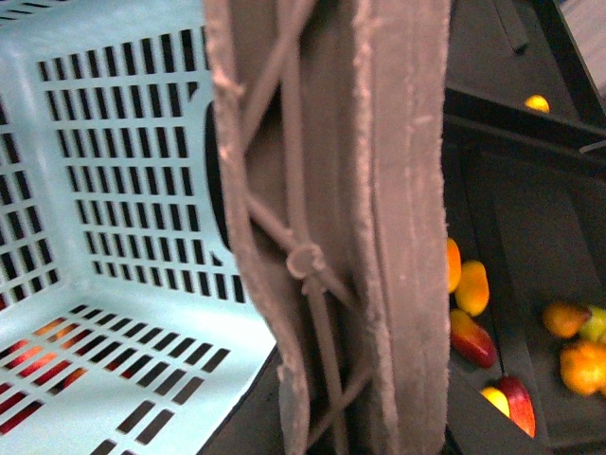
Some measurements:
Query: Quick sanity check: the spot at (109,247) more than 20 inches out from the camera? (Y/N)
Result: N
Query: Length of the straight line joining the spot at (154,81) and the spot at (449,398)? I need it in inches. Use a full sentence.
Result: The 3D distance between the spot at (154,81) and the spot at (449,398) comes to 10.0 inches.
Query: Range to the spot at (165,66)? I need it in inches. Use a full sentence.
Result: The estimated depth of the spot at (165,66) from the camera is 9.6 inches.
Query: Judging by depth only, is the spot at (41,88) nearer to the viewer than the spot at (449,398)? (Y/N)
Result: N
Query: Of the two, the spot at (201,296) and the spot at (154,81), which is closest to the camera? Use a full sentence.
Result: Between the spot at (201,296) and the spot at (154,81), the one more in the foreground is the spot at (154,81).
